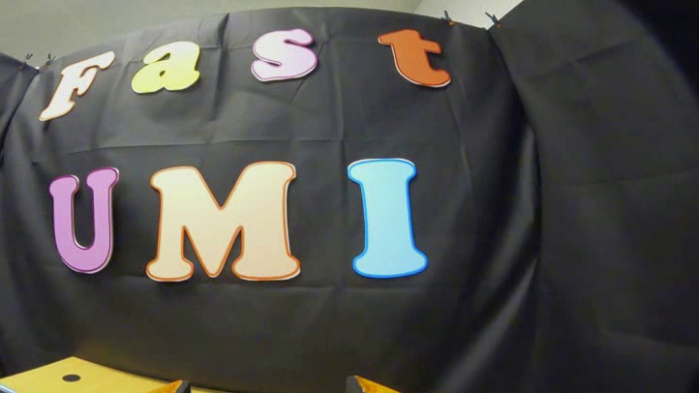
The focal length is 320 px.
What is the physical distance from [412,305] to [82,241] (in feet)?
2.855

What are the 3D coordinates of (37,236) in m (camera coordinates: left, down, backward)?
(0.901, 0.086, -0.553)

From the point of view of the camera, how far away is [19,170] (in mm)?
584

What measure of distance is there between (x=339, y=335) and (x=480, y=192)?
0.530 meters

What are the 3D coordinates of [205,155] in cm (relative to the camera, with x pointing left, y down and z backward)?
(34.8, -12.7, -70.4)

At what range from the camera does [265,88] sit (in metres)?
0.787

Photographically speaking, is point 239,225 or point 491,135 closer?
point 239,225

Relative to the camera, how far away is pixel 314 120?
0.773 m

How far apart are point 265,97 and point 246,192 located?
1.018ft

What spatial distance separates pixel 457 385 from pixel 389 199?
58.8 cm

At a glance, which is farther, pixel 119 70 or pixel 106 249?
pixel 119 70

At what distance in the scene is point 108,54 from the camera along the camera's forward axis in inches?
29.78

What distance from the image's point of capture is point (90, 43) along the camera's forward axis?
0.787m

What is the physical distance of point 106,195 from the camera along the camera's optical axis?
613 millimetres

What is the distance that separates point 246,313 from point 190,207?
0.316 m

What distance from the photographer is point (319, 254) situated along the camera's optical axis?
683 millimetres

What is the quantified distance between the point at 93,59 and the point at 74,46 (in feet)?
0.923

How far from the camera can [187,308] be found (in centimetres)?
60.0

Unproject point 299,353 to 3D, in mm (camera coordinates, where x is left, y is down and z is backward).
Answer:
(99, 408, -619)

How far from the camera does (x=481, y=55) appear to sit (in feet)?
2.925

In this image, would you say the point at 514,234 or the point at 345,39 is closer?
the point at 514,234
